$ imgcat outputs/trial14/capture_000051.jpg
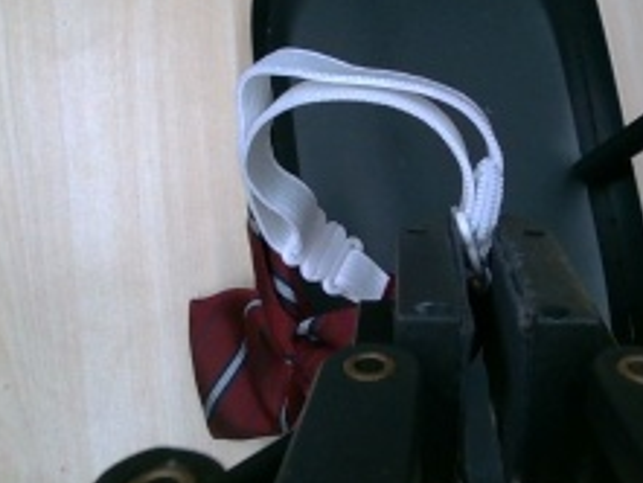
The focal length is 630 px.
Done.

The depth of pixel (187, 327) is 0.289 meters.
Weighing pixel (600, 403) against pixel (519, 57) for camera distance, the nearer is pixel (600, 403).
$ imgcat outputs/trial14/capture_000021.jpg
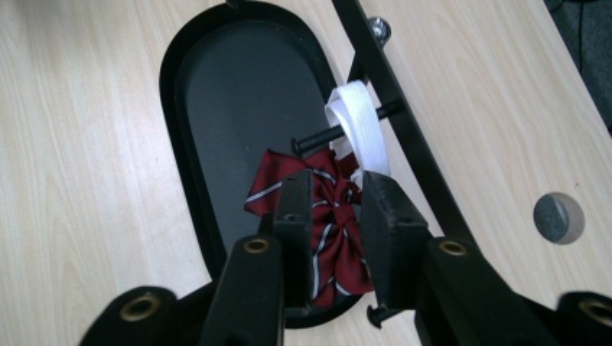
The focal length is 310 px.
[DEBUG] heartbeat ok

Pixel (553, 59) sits 0.321 meters from the camera.
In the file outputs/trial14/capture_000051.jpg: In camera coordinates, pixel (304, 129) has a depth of 0.296 meters.
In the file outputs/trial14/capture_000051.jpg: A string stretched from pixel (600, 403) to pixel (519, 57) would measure 0.261 meters.
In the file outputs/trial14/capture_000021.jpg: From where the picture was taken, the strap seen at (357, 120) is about 0.112 meters away.
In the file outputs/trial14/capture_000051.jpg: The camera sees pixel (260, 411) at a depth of 0.264 meters.
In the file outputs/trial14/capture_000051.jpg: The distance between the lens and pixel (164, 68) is 0.306 meters.
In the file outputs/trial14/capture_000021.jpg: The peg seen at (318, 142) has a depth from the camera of 0.116 meters.
